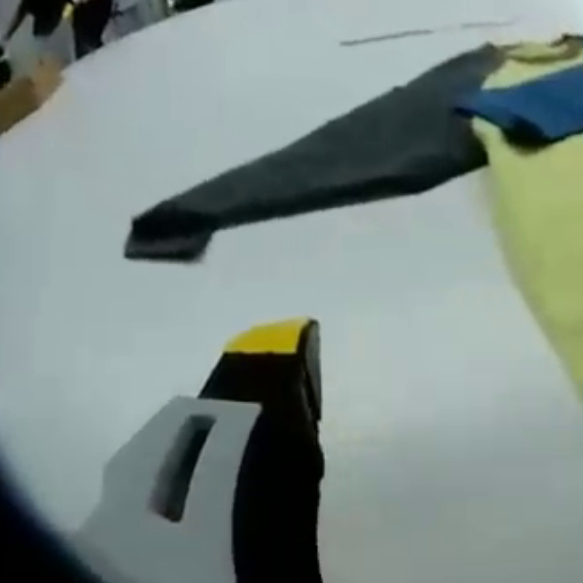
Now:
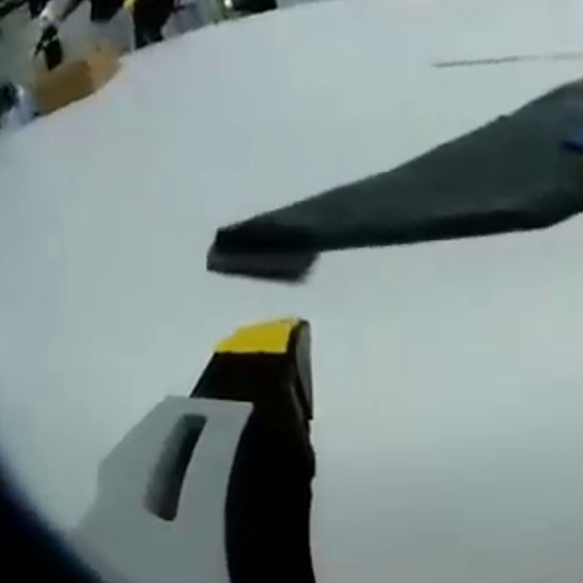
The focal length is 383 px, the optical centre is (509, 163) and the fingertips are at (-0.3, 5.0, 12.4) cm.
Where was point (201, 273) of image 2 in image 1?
[120, 261]
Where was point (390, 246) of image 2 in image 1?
[277, 220]
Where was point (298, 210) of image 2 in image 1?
[195, 193]
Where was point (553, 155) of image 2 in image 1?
[444, 121]
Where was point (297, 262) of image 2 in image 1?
[195, 242]
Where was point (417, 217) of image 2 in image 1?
[301, 190]
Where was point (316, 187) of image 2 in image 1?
[217, 170]
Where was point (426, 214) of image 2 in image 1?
[310, 186]
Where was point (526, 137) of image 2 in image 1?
[418, 105]
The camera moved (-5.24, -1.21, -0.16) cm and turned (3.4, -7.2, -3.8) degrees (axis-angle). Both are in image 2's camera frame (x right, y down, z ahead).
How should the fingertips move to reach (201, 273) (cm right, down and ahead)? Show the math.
Same point in image 1: (120, 261)
Lens distortion: too large to triangulate
Depth ≈ 19.3 cm
Right of the camera ≈ -21.5 cm
Down from the camera ≈ 7.7 cm
Offset = (right, down, depth) - fingertips = (-21.5, 7.7, 19.3) - (-0.3, 5.0, 12.4) = (-21.2, 2.7, 6.9) cm
Between the fingers? no
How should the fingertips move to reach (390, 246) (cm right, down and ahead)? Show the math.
Same point in image 1: (277, 220)
Lens distortion: too large to triangulate
Depth ≈ 23.7 cm
Right of the camera ≈ -7.8 cm
Down from the camera ≈ 5.4 cm
Offset = (right, down, depth) - fingertips = (-7.8, 5.4, 23.7) - (-0.3, 5.0, 12.4) = (-7.5, 0.4, 11.3) cm
Between the fingers? no
